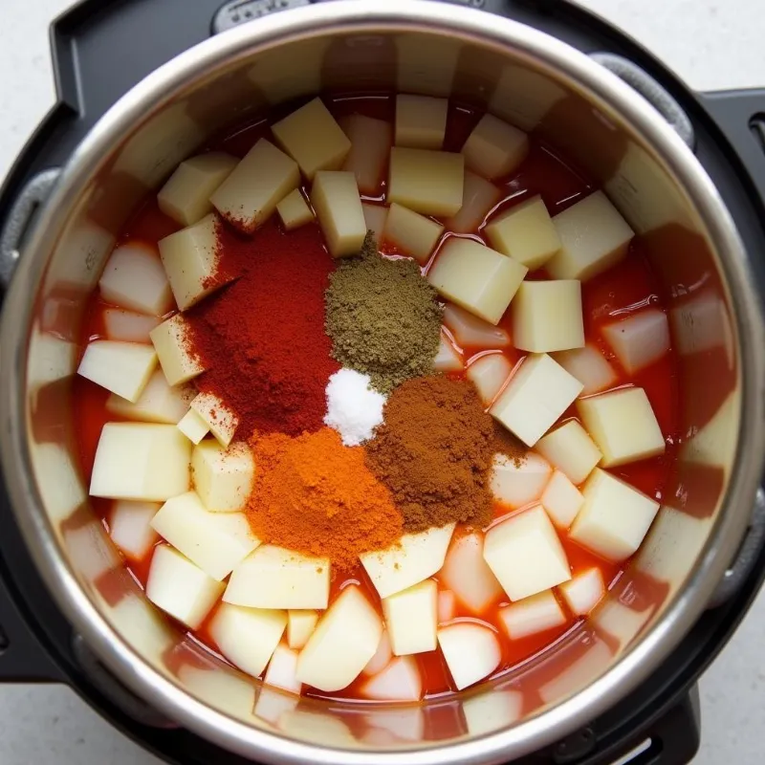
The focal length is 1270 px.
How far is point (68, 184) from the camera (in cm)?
33.9
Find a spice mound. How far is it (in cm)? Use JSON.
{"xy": [319, 498], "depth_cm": 38.8}
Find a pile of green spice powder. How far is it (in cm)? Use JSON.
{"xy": [382, 318], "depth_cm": 38.7}
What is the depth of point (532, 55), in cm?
34.0
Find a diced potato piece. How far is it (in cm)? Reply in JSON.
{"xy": [206, 534], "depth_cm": 39.3}
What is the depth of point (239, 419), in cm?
39.5
